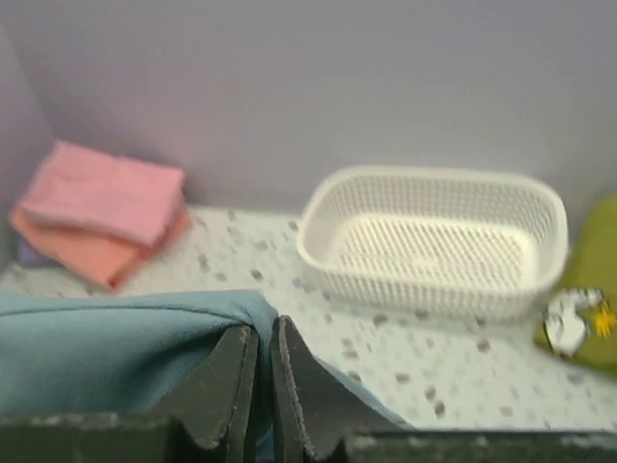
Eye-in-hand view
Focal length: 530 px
[INFO] depth at the spot at pixel x=453, y=80: 75.1 centimetres.
[INFO] more distant: the spot at pixel x=610, y=29 or the spot at pixel x=445, y=266: The spot at pixel x=445, y=266.
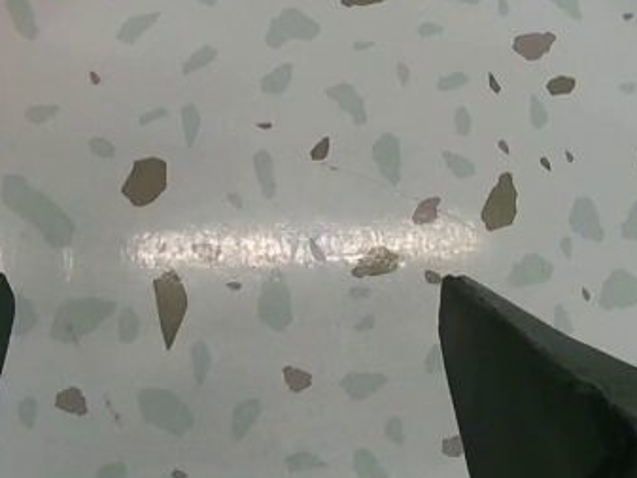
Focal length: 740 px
[INFO] depth at the spot at pixel x=505, y=240: 29.9 centimetres.
[INFO] more distant: the spot at pixel x=586, y=416 or the spot at pixel x=280, y=327: The spot at pixel x=280, y=327.
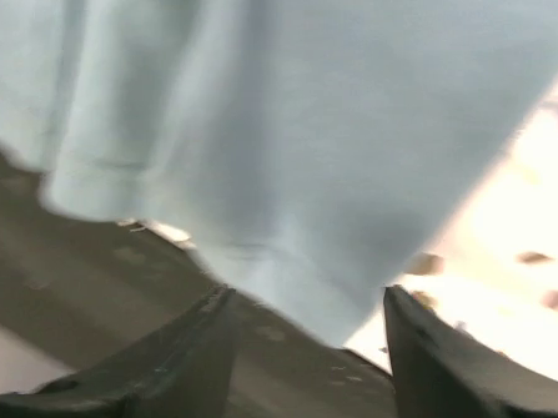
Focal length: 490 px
[INFO] depth at the spot at pixel x=156, y=79: 16.8 centimetres.
[INFO] more distant: the spot at pixel x=327, y=165 or the spot at pixel x=327, y=391: The spot at pixel x=327, y=391.
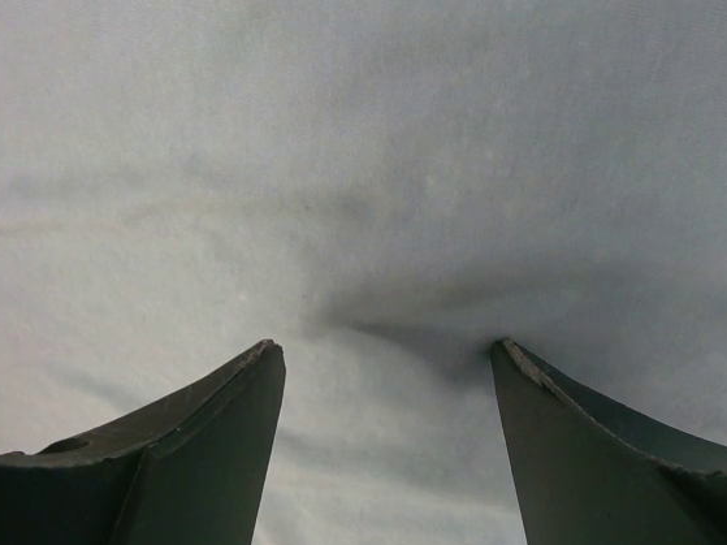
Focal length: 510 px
[INFO] depth at the spot at pixel x=721, y=520: 4.9 centimetres.
[INFO] more distant: the spot at pixel x=327, y=259 or the spot at pixel x=13, y=215: The spot at pixel x=13, y=215.
